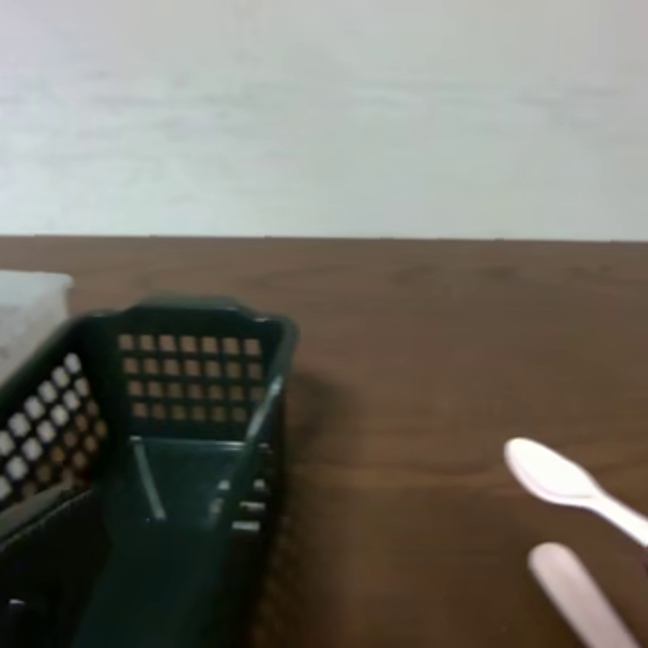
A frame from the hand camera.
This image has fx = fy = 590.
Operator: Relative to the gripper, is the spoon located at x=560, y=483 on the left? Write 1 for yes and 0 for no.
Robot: 0
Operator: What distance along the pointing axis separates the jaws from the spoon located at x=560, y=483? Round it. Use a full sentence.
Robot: The remaining forward travel before the fingers are even with the spoon located at x=560, y=483 is 18 centimeters.
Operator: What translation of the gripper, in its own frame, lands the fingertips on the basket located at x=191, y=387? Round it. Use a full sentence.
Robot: Using the gripper's own axes, the move from the fingertips to the basket located at x=191, y=387 is 11 centimeters to the left, 10 centimeters down and 22 centimeters forward.
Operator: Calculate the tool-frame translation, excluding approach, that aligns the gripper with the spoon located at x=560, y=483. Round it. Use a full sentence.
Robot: The alignment correction needed for the spoon located at x=560, y=483 in the gripper's own frame is 10 centimeters to the right and 14 centimeters down.
